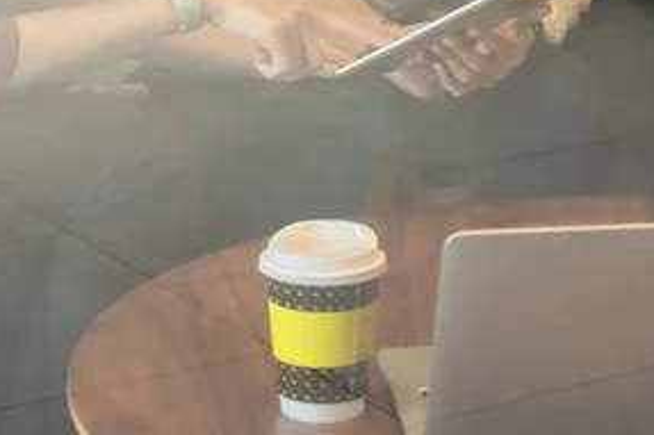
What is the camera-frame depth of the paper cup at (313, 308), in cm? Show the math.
Edges: (321, 219), (321, 423)
True size across the view ~ 11.3 cm
Size in pixels = 423 - 219 = 204 px
Focal length ~ 1760 px
Depth = focal length * true size / size in pixels = 1760 * 11.3 / 204 = 97.5 cm
